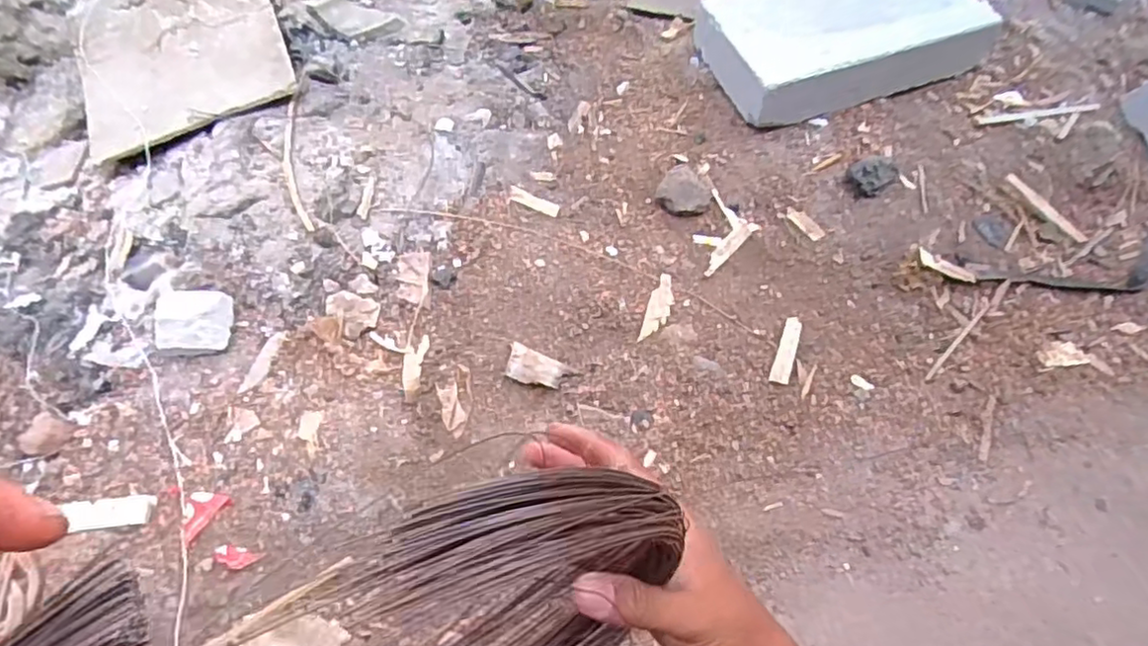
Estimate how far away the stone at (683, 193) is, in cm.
80.4
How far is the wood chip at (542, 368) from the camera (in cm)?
70.9
